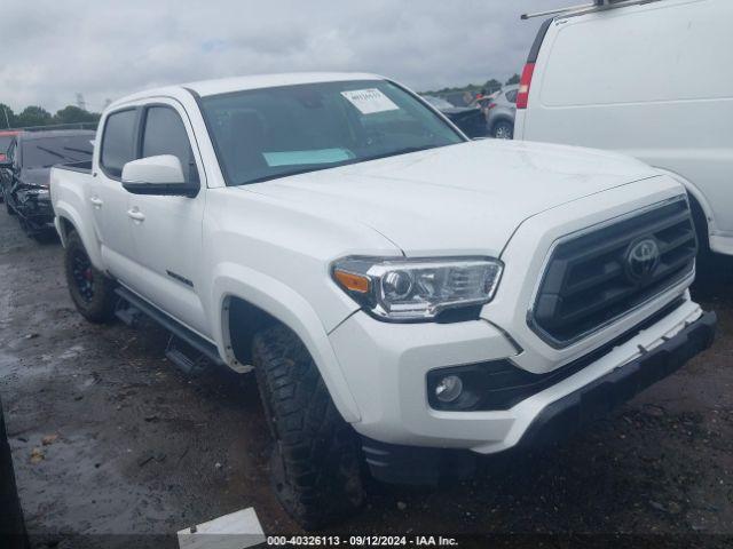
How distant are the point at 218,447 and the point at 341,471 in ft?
3.80

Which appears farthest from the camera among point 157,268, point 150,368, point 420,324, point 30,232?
point 30,232

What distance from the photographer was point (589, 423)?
235 cm

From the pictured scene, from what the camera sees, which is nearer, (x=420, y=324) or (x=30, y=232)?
(x=420, y=324)

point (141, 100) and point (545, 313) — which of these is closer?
point (545, 313)

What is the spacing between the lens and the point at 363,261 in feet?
7.34

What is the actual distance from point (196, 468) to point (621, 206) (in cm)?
235

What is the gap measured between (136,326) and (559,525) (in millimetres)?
3661

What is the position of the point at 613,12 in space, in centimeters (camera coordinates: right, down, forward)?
(173, -185, 469)

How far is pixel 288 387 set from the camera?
8.47ft

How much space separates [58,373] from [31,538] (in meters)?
2.07

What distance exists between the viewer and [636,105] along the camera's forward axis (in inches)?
177

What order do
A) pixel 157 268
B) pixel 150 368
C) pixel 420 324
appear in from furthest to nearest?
pixel 150 368, pixel 157 268, pixel 420 324

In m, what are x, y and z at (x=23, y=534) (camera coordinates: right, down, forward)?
(-1.28, 0.98, 2.50)

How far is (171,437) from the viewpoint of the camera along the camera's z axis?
3.70 meters

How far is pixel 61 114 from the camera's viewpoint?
4381 cm

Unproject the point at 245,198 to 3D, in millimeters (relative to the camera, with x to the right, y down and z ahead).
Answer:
(-520, -328, 2873)

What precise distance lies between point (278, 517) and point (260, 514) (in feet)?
0.30

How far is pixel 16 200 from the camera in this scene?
35.6 feet

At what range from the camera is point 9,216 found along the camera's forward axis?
14.4 meters

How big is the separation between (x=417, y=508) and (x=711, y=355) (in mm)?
2258

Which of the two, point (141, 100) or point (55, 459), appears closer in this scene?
point (55, 459)

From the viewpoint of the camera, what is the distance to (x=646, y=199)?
2.62 meters
